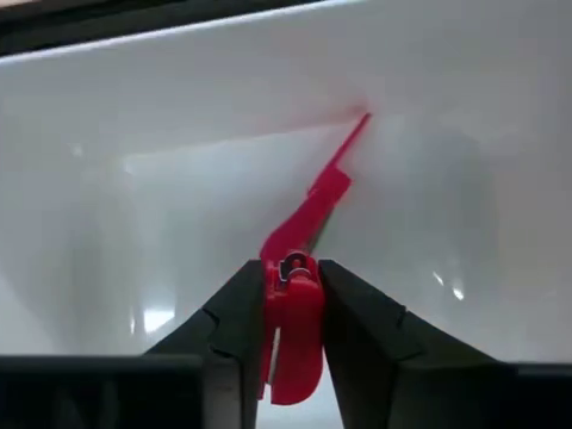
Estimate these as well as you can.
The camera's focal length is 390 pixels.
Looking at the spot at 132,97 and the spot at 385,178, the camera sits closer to the spot at 132,97.
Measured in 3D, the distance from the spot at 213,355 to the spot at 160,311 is 115 mm.
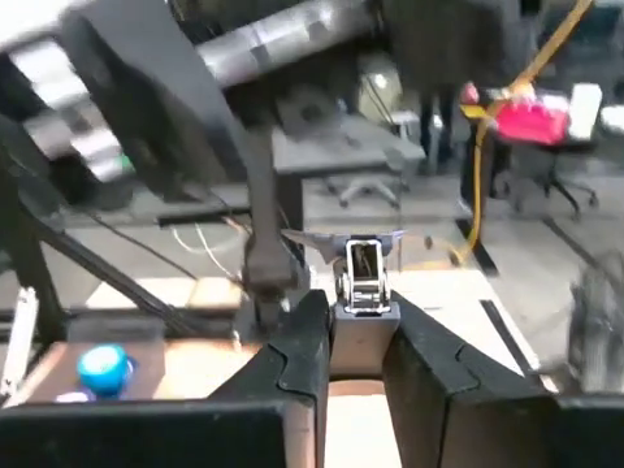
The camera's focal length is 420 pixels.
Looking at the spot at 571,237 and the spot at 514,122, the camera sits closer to the spot at 514,122.
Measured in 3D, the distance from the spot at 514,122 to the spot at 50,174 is 2320 mm.
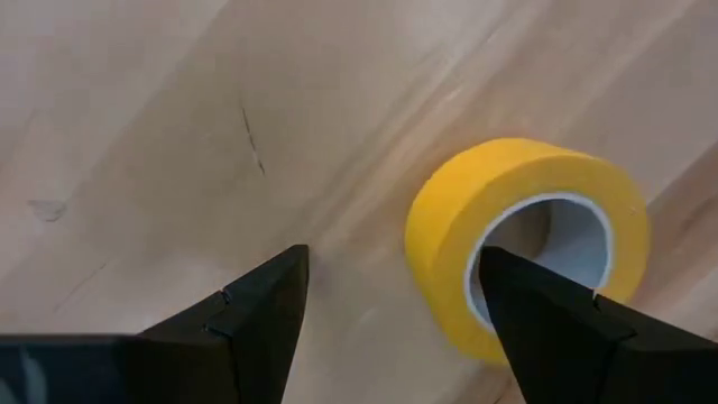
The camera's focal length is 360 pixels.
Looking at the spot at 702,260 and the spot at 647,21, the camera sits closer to the spot at 647,21.
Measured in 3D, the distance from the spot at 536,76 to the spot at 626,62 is 29 mm.
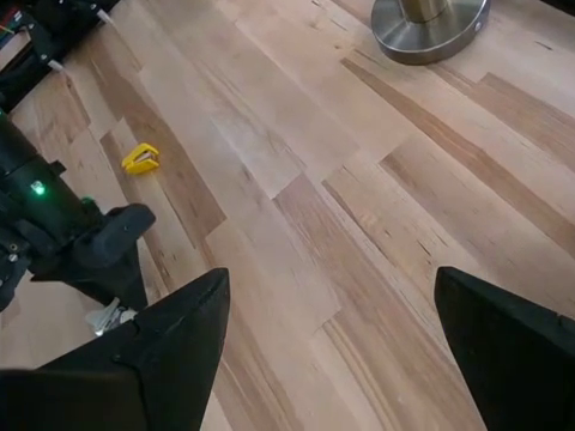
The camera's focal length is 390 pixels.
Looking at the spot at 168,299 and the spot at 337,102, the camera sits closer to the spot at 168,299.
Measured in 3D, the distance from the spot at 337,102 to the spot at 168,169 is 198 mm.
